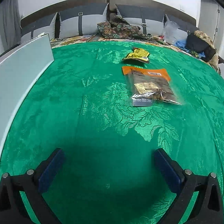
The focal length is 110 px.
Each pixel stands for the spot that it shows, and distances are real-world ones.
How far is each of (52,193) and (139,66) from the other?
0.288 metres

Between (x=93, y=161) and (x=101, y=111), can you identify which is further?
(x=101, y=111)

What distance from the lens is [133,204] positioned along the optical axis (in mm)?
73

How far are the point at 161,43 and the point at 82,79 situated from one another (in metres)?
0.997

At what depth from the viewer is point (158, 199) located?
0.075 metres

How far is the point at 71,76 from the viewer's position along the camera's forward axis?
207 mm

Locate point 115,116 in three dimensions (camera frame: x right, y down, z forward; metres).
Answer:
(0.005, 0.006, 0.142)

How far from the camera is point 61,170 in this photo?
94 mm

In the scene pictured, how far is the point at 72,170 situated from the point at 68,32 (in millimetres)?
1282

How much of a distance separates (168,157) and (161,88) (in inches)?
4.34

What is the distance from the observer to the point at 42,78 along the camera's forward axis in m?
0.210

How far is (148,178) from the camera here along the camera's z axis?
0.091 meters

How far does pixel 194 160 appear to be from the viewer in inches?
3.90

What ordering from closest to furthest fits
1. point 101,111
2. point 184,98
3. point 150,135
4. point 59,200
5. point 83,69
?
point 59,200, point 150,135, point 101,111, point 184,98, point 83,69

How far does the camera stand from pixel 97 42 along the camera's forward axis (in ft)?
1.281

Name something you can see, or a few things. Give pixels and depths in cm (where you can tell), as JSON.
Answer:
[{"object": "orange-topped snack bag", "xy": [150, 84], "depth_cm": 16.2}, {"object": "yellow packet", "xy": [137, 55], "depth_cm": 24.9}, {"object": "green cloth", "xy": [100, 110], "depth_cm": 14.8}, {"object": "white box wall", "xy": [3, 96]}]

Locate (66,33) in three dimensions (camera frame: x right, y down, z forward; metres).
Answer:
(-0.491, -0.879, 0.857)

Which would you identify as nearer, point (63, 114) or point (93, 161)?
point (93, 161)
